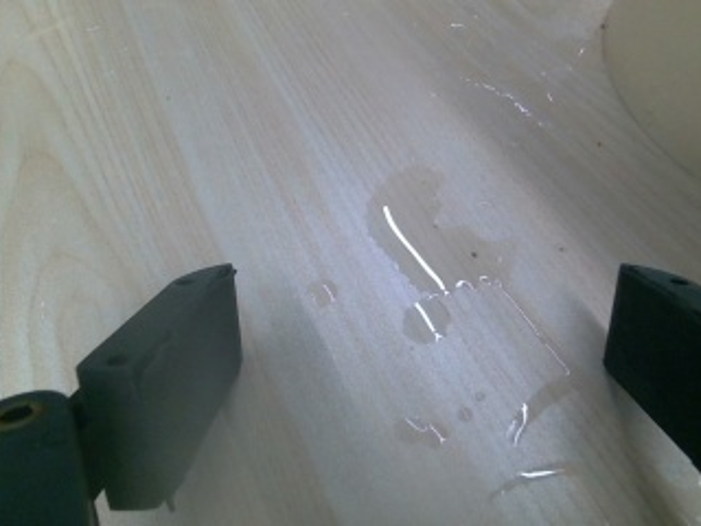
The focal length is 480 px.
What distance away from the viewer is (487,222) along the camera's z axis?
0.118 meters

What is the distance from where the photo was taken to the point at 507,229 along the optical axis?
0.116 metres

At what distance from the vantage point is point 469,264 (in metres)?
0.112

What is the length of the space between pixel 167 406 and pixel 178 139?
9.3 centimetres

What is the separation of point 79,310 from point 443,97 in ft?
0.365

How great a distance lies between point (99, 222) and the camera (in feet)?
0.411

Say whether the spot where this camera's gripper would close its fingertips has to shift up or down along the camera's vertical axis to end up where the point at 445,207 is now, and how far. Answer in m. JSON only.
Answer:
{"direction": "up", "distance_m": 0.021}

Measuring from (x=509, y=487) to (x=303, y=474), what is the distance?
0.130 feet

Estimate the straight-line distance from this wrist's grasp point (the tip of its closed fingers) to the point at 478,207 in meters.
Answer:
0.028

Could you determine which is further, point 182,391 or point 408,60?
point 408,60

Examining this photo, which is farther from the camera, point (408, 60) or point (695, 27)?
point (408, 60)

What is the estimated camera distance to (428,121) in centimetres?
13.5

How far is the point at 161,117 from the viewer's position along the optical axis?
0.142m

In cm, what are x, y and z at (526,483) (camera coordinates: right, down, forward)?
(3.4, 4.2, 8.9)

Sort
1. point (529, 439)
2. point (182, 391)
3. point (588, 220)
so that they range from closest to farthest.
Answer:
point (182, 391) → point (529, 439) → point (588, 220)

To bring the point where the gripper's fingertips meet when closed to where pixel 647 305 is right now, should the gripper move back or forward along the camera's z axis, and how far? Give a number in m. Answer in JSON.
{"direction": "back", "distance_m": 0.037}

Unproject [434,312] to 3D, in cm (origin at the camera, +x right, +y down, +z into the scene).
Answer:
(1.9, 1.1, 10.7)

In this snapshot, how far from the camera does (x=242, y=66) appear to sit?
0.496 ft

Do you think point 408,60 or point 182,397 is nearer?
point 182,397

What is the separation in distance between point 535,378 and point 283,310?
0.057 m

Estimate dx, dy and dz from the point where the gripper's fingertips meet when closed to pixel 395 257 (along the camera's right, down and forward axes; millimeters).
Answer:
(-5, -8, 3)

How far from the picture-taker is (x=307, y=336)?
0.107 meters

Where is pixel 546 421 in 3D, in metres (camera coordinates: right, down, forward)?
(0.040, 0.032, 0.094)

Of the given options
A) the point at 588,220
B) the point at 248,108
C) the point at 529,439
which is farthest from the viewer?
the point at 248,108

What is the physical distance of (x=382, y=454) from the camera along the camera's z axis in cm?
9.4

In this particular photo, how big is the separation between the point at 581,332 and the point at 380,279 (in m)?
0.047
